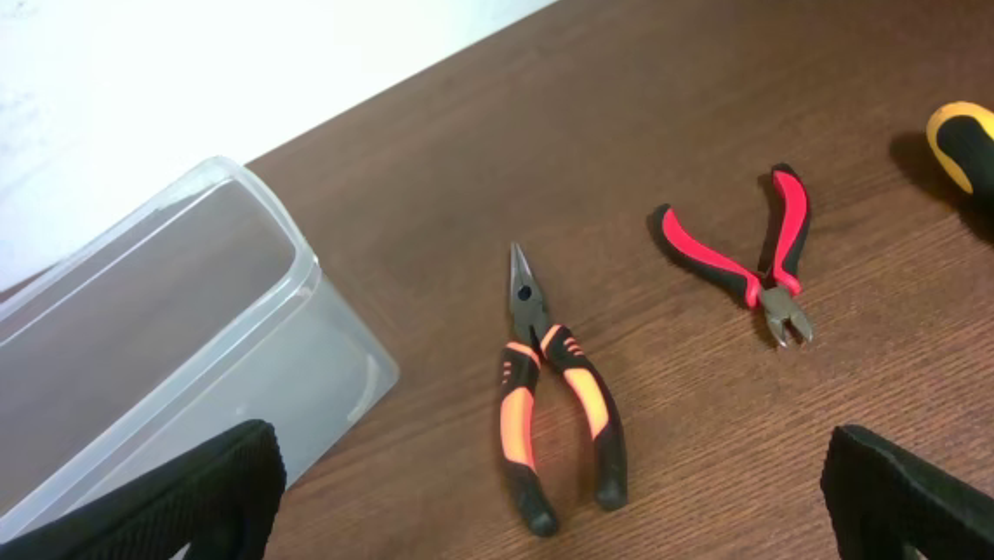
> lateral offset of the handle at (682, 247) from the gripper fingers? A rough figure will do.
right 7 centimeters
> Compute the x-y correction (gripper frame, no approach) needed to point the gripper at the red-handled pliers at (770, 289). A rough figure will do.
right 10 centimeters / down 5 centimeters
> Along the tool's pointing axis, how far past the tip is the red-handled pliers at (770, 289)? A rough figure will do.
15 centimeters
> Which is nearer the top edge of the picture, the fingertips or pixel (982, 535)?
the fingertips
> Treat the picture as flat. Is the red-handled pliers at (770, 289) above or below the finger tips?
above
